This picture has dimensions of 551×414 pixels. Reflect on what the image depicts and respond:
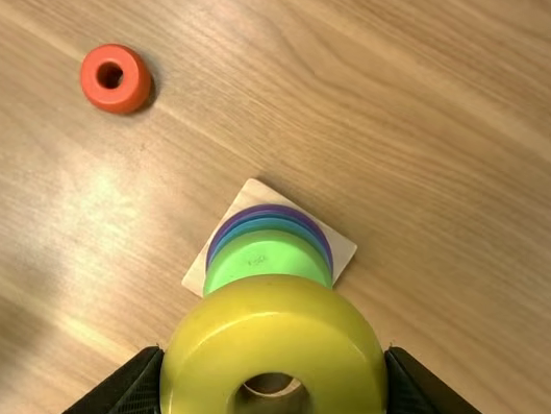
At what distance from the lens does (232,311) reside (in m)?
0.075

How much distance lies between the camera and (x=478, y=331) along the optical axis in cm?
28.4

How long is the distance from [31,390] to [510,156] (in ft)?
1.225

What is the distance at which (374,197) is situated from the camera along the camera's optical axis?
280 millimetres

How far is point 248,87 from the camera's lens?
0.277m

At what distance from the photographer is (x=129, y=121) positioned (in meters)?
0.275

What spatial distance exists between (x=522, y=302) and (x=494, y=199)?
0.253 ft

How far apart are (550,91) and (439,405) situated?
0.966ft

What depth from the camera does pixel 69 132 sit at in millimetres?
275

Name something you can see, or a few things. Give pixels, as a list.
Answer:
- yellow ring [272, 319]
- light green ring [261, 253]

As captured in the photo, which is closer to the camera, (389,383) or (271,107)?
(389,383)

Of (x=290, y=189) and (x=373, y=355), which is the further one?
(x=290, y=189)

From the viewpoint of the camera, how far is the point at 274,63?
0.277 m

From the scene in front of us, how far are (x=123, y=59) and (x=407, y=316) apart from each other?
25.5 centimetres

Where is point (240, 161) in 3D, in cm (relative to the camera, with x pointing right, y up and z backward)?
(-2.4, 3.1, -27.8)

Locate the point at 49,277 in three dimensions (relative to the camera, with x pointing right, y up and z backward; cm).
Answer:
(-15.6, -4.9, -27.6)

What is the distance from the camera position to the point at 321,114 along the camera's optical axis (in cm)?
27.8

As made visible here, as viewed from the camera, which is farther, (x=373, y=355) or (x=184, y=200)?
(x=184, y=200)
